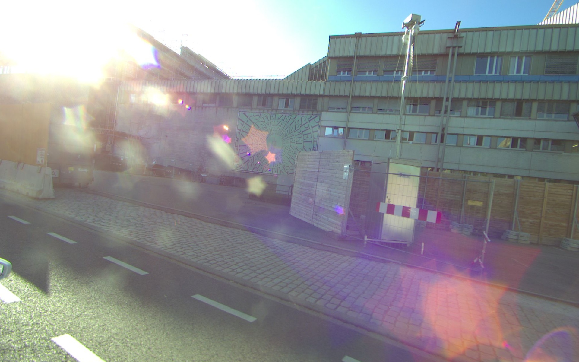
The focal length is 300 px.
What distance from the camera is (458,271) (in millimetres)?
6549

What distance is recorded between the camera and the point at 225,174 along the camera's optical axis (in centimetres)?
2991

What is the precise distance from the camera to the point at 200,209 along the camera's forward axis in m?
11.0

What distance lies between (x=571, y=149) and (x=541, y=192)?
52.0 ft

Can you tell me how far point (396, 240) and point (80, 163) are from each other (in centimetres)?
1359

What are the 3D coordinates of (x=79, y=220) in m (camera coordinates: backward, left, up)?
(-7.34, 5.22, -0.75)

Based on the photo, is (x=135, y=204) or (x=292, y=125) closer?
(x=135, y=204)

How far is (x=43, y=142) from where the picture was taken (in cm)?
978

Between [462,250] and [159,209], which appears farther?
[159,209]

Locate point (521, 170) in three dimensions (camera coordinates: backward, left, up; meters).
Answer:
(-23.95, -18.55, 1.44)

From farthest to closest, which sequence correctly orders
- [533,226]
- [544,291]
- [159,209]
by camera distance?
1. [533,226]
2. [159,209]
3. [544,291]

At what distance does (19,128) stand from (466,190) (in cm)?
1789

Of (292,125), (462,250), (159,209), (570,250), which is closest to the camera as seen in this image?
(462,250)

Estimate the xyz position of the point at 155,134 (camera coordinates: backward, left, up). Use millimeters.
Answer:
(-37140, 16890, 6557)

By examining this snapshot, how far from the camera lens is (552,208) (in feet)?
40.5

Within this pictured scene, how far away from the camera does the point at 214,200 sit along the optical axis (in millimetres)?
14081

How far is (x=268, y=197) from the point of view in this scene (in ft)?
54.9

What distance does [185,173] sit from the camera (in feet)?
106

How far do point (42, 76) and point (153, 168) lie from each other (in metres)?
29.7

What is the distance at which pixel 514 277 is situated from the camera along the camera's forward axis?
651 cm

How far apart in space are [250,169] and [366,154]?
12.3m

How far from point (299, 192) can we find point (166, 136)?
98.8 feet

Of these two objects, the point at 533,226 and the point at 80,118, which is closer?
the point at 533,226
